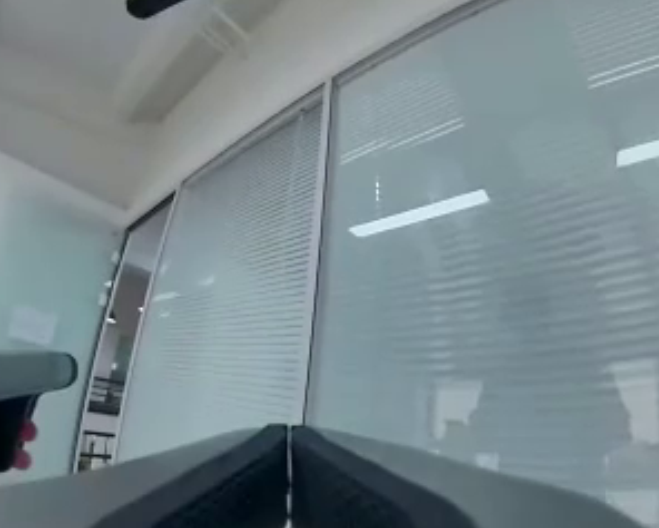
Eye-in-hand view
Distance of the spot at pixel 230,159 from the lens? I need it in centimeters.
About 158 centimeters

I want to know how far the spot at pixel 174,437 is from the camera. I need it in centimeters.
About 105 centimeters

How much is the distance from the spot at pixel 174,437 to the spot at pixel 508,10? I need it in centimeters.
About 174 centimeters

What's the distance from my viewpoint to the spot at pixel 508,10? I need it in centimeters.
About 79 centimeters

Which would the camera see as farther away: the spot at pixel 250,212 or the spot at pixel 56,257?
The spot at pixel 56,257

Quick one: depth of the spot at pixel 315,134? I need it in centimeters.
About 118 centimeters

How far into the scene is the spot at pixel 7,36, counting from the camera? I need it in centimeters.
About 172 centimeters

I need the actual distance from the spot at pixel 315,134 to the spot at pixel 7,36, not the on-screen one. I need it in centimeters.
About 299 centimeters

